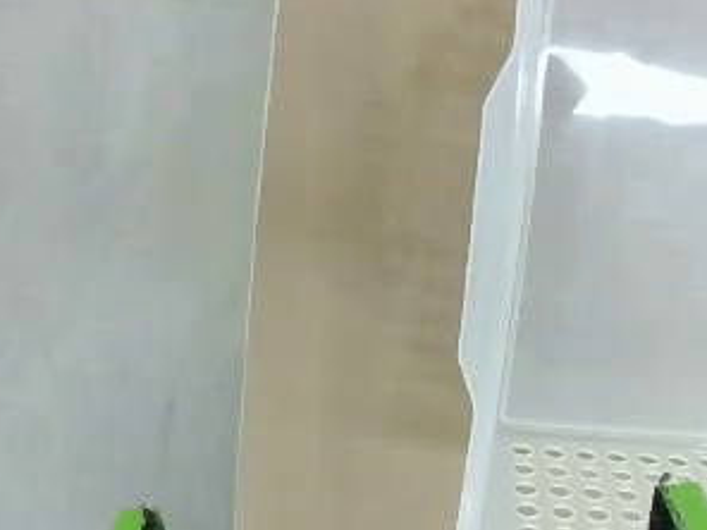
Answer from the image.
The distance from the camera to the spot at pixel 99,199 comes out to 1.3 metres.
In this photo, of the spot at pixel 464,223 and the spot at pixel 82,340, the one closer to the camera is the spot at pixel 464,223.
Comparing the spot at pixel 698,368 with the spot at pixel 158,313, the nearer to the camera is the spot at pixel 698,368.
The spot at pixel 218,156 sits 1.2 metres from the camera.
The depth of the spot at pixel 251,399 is 0.3 metres.
